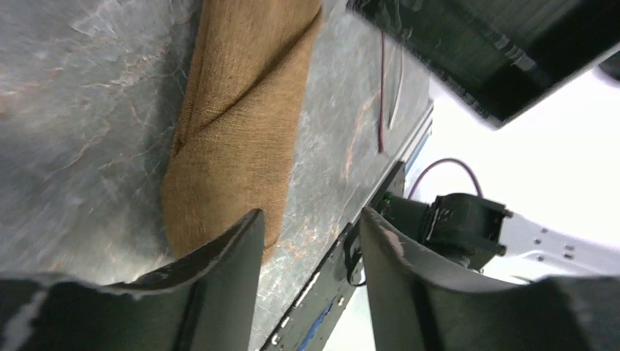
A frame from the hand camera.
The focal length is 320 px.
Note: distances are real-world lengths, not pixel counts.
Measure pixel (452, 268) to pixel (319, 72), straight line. roughly 201 mm
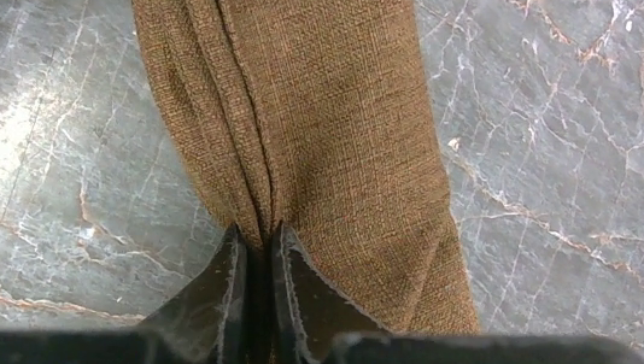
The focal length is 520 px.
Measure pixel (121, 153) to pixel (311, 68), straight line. roughly 59 mm
